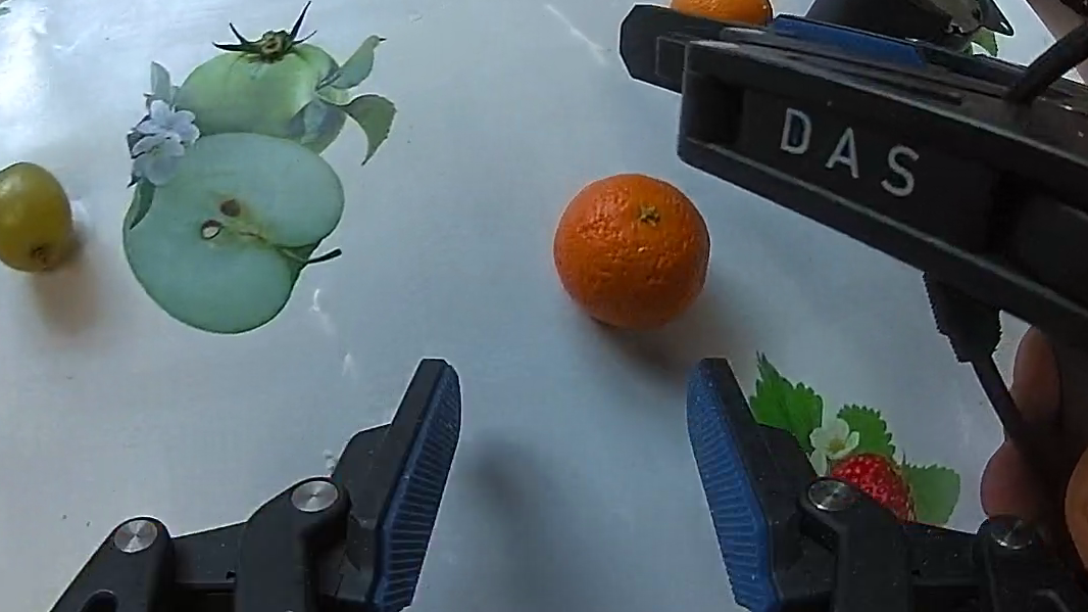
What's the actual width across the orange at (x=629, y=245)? For the orange at (x=629, y=245), the width is 35 mm.
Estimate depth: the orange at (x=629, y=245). From the viewpoint of this photo, the orange at (x=629, y=245) is 134 mm away.
